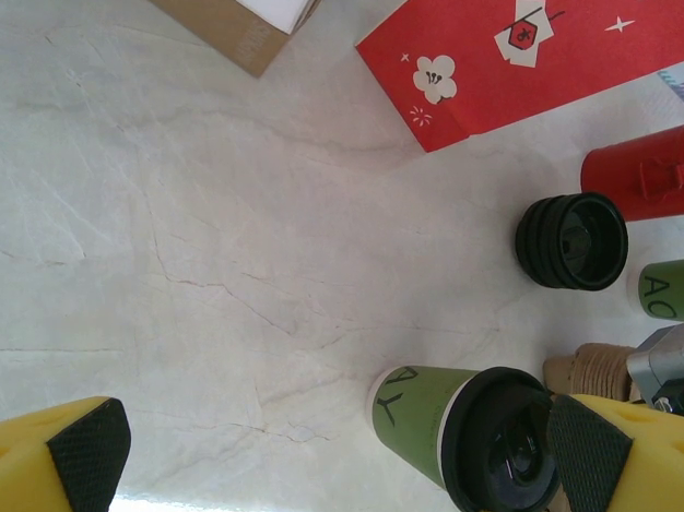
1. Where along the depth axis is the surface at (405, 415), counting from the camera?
27.5 cm
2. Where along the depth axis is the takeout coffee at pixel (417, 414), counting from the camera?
26.3 cm
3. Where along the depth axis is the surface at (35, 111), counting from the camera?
23.8 cm
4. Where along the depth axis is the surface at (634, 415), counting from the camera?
8.0 cm
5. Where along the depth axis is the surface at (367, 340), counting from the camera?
33.5 cm
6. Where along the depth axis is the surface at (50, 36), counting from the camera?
24.4 cm
